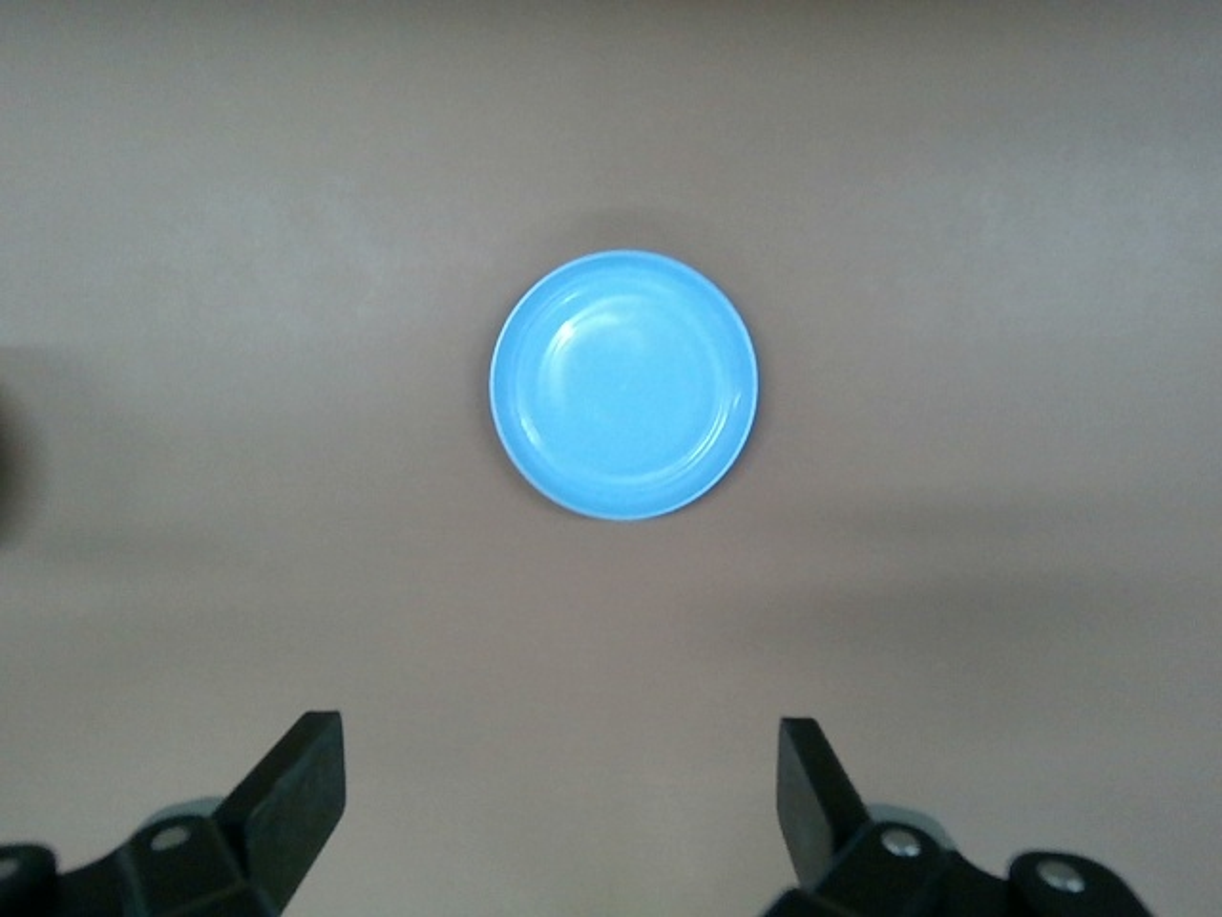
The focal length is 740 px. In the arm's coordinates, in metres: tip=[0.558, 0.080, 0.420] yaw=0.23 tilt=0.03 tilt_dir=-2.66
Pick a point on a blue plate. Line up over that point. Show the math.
Blue plate: at (625, 377)
Going straight down, the gripper lands at: (613, 472)
Error right in the image ≈ 0.009 m
Error up in the image ≈ 0.073 m
Image right, in the arm's axes = (cos(yaw), sin(yaw)) = (cos(0.23), sin(0.23)) = (0.974, 0.228)
Image up, in the arm's axes = (-sin(yaw), cos(yaw)) = (-0.228, 0.974)
Move = error right × image right + error up × image up = 0.009 × (0.974, 0.228) + 0.073 × (-0.228, 0.974) = (-0.008, 0.073) m
Target = tip + move = (0.558, 0.080) + (-0.008, 0.073) = (0.550, 0.153) m
Length of the move = √((-0.008)² + 0.073²) = 0.073 m
Lined up before moving (within 0.02 m)? 0.073 ≥ 0.02, so no
